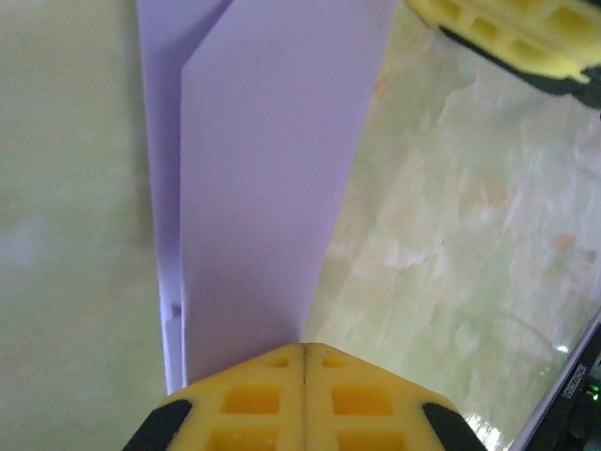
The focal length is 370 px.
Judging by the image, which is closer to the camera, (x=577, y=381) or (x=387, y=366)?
(x=387, y=366)

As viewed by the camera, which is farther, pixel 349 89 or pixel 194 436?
pixel 349 89

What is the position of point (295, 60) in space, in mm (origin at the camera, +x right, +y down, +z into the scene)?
(-1, -35, 78)

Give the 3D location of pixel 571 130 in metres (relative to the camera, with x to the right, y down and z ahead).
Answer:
(0.154, -0.054, 0.208)

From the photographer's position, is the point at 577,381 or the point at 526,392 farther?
the point at 577,381

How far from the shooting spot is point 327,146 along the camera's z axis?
8.8 centimetres

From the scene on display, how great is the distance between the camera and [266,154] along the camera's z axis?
0.08 metres

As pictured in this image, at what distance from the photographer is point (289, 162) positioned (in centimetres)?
8.2

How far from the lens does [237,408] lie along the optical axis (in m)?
0.07

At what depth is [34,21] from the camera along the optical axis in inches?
2.03

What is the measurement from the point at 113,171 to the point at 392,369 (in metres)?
0.11

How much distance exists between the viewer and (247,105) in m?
0.07

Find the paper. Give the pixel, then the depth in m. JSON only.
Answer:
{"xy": [264, 188], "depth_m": 0.078}

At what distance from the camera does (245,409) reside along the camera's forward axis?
0.232ft

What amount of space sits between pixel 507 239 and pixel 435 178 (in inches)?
2.96

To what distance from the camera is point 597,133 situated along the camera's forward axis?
0.804ft
